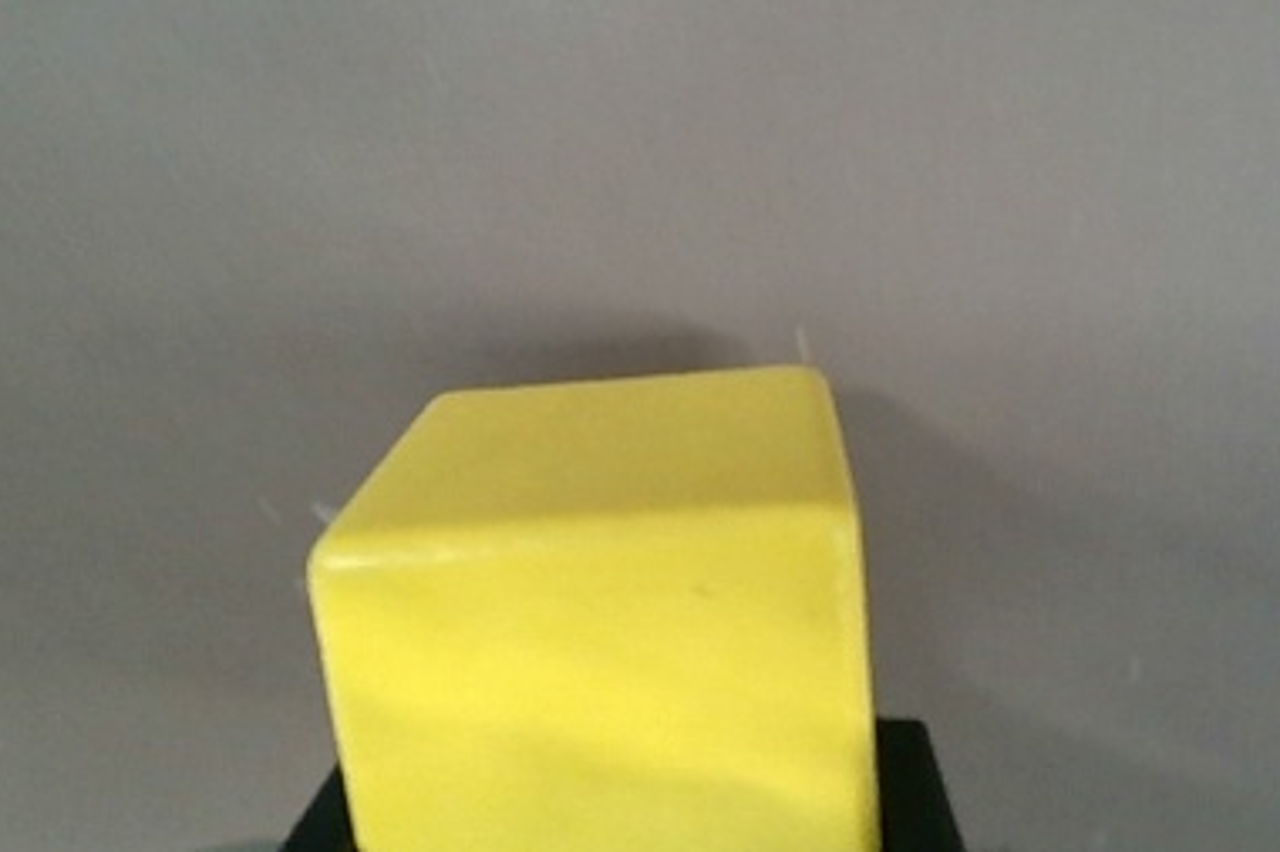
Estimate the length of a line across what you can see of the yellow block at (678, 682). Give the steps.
Actual span ≈ 5.0 cm
Endpoints: (330, 710), (868, 668)
Apparent span = √((868 − 330)² + (710 − 668)²) = 540 px
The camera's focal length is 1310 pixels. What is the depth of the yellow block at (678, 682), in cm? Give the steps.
Distance from the camera = focal length × actual span ÷ apparent span = 1310 × 5.0 ÷ 540 = 12.1 cm
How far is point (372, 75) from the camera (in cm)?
17.3
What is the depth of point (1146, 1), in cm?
16.7
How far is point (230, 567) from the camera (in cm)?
18.7
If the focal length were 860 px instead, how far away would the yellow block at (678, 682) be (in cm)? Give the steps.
Distance from the camera = focal length × actual span ÷ apparent span = 860 × 5.0 ÷ 540 = 8.0 cm
